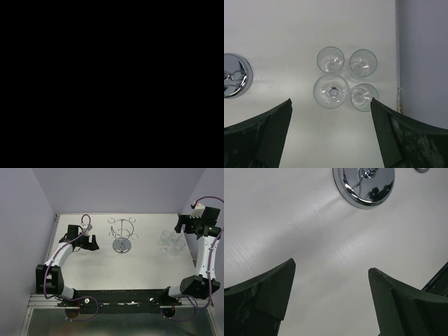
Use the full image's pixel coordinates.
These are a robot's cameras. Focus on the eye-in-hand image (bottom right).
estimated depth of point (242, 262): 22.0 centimetres
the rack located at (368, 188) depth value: 28.3 centimetres
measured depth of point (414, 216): 37.0 centimetres
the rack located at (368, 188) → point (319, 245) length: 15.7 centimetres
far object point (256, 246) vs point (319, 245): Point (319, 245)
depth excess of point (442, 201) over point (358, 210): 11.3 centimetres
